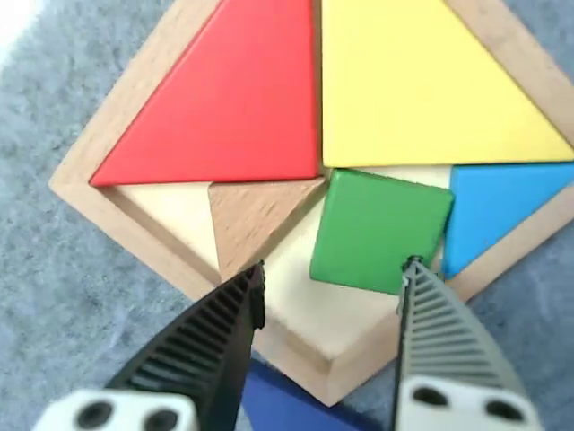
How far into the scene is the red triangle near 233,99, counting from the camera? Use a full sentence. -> The depth at the red triangle near 233,99 is 12.3 cm.
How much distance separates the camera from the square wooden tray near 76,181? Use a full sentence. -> From where the picture was taken, the square wooden tray near 76,181 is about 13.8 cm away.
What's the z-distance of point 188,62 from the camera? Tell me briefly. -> From the lens, point 188,62 is about 12.1 cm away.
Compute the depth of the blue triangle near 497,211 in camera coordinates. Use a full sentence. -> The blue triangle near 497,211 is at a depth of 12.9 cm.
